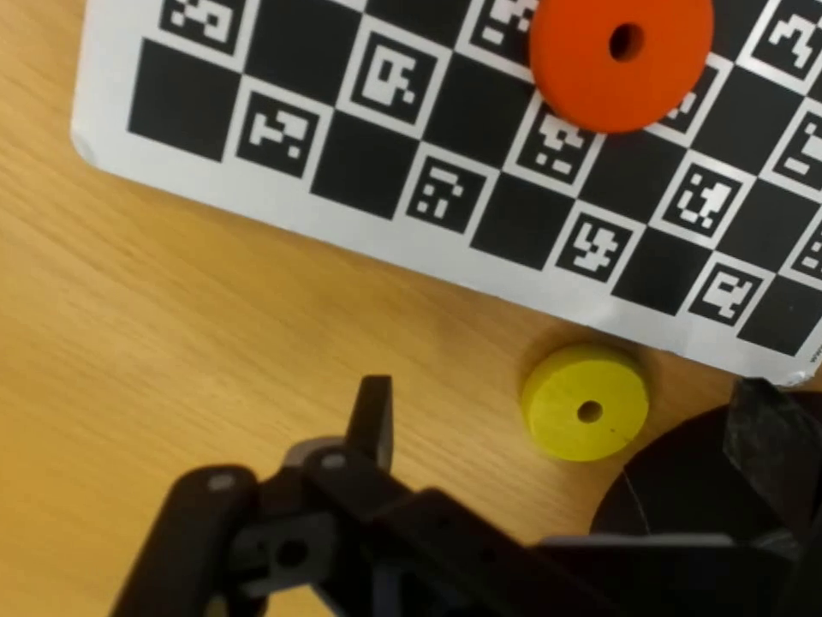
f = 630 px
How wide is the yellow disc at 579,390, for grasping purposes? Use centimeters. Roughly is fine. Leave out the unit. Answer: 4
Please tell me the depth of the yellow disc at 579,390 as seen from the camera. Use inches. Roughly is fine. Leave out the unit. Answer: 7
